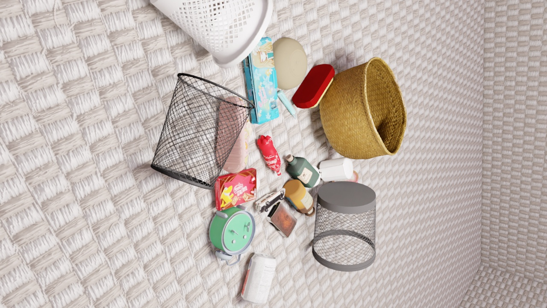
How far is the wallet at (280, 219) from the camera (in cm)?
124.8
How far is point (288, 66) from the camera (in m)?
1.126
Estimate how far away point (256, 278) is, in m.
1.121
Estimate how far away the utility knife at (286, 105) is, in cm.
119.5
